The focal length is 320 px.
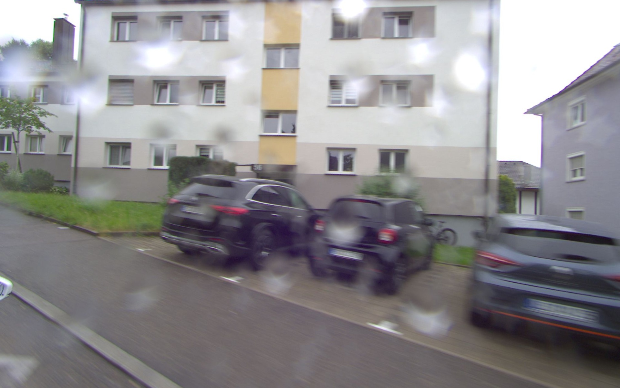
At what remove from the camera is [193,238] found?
5.26 metres

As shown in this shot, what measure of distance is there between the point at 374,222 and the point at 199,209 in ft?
9.56

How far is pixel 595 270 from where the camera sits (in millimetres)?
3207

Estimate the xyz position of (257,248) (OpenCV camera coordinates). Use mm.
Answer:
(-939, 762, 5517)

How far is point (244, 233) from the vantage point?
5279 mm

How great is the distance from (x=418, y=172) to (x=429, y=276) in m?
7.04

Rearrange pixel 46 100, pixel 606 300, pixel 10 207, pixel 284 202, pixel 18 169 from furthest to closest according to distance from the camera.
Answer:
pixel 46 100
pixel 18 169
pixel 10 207
pixel 284 202
pixel 606 300

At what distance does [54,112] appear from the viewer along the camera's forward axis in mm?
17731

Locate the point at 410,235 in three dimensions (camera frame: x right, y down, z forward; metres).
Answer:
(1.60, 0.52, 5.14)

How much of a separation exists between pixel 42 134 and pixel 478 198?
22.9m

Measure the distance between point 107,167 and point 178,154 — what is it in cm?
353

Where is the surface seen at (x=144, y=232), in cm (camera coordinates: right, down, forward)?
(-404, 71, 771)

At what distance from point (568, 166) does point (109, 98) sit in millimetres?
23472

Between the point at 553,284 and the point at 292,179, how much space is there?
1101 cm

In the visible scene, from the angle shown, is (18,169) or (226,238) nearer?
(226,238)

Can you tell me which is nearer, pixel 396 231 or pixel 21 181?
pixel 396 231

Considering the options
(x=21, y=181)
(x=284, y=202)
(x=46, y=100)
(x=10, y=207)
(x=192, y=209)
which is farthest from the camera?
(x=46, y=100)

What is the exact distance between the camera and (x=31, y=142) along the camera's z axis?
18.5 metres

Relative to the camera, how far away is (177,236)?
17.4ft

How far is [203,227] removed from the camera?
17.4 feet

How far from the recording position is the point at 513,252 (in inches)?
142

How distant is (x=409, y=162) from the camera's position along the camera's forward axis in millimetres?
12902

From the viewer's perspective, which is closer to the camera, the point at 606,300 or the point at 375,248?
the point at 606,300
